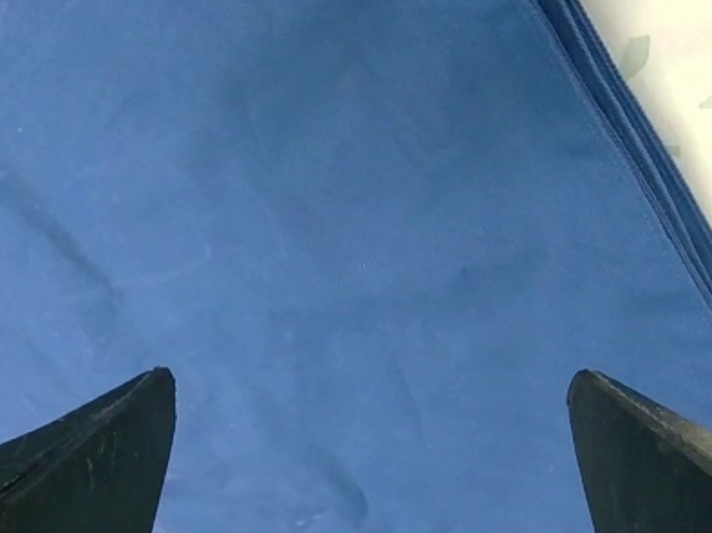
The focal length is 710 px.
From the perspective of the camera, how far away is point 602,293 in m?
0.212

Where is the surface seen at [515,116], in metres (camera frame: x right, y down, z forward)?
(0.043, -0.040, 0.190)

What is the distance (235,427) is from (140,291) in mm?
74

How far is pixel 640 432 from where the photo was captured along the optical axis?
0.106 metres

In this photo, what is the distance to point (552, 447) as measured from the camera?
0.265 m

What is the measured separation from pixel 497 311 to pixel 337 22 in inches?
4.08

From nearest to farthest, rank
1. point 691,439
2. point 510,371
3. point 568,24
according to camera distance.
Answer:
point 691,439
point 568,24
point 510,371

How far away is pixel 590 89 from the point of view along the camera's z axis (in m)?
0.180

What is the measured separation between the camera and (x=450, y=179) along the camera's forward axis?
8.12 inches

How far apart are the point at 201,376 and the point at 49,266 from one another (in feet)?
0.226

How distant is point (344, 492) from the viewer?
0.310 metres

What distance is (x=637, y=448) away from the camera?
10.8 cm

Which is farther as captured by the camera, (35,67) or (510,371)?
(510,371)

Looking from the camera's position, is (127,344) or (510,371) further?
(127,344)

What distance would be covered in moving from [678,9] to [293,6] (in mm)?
96

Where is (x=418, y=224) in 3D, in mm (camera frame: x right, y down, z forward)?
(19, -13, 218)

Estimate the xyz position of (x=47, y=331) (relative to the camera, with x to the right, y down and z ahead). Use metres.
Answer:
(-0.120, 0.025, 0.278)

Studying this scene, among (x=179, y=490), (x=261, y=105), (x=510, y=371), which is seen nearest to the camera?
(x=261, y=105)

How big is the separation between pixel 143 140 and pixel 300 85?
5.4 cm

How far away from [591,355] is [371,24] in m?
0.125

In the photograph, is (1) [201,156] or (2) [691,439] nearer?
(2) [691,439]

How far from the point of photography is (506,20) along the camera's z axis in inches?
6.93

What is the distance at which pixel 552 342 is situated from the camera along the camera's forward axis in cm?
23.2
